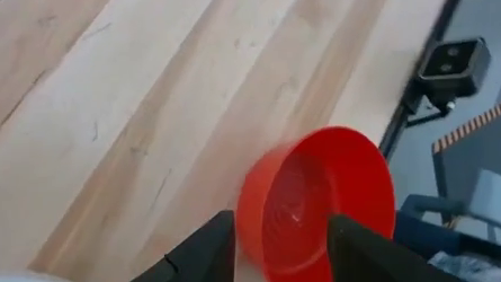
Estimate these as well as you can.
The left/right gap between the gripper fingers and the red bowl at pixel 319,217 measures 0.044 metres to the right.
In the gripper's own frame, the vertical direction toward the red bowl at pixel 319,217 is down.
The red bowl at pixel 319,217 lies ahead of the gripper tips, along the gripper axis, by 0.158 metres.
